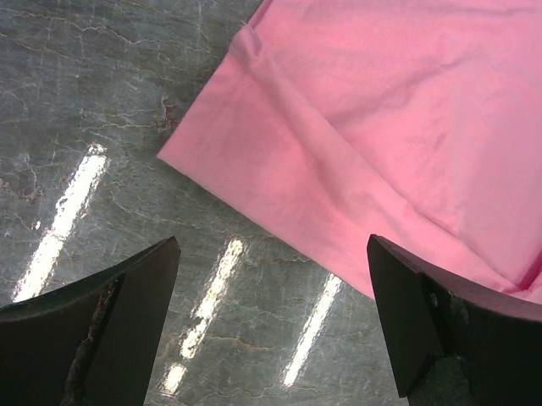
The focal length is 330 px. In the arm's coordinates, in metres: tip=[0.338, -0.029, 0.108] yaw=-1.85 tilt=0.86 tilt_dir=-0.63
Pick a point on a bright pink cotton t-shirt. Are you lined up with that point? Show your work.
Bright pink cotton t-shirt: at (351, 120)
Spot straight below the gripper: (223, 219)
Gap right in the image ~ 0.103 m
Gap up in the image ~ 0.074 m
Image right, in the arm's axes = (cos(yaw), sin(yaw)) = (cos(-1.85), sin(-1.85)) = (-0.276, -0.961)
Image up, in the arm's axes = (-sin(yaw), cos(yaw)) = (0.961, -0.276)
Move = gap right * image right + gap up * image up = 0.103 * (-0.276, -0.961) + 0.074 * (0.961, -0.276) = (0.043, -0.119) m
Target = tip + move = (0.338, -0.029) + (0.043, -0.119) = (0.381, -0.148) m
Distance to move = sqrt(0.043**2 + (-0.119)**2) = 0.127 m
Lined up (within 0.02 m)? 0.127 >= 0.02, so no
